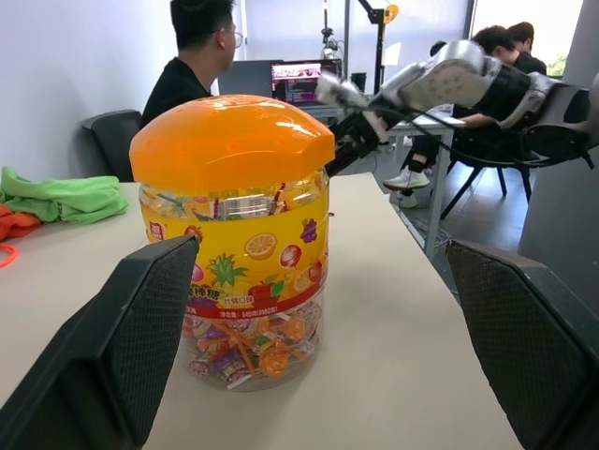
Let me know the depth of the spot at x=268, y=176. Use cm.
20.8
Out of the spot at x=533, y=414 and the spot at x=472, y=305, which is closer in?
spot at x=533, y=414
Guess how far the spot at x=533, y=109 is from the lens. Use cm.
37.8
Determine whether the spot at x=137, y=316 is positioned at a distance of less than 4 cm from the camera. Return a boolean.
False
How far away does the spot at x=166, y=178 sit from the point where this was shot? Use cm.
22.0
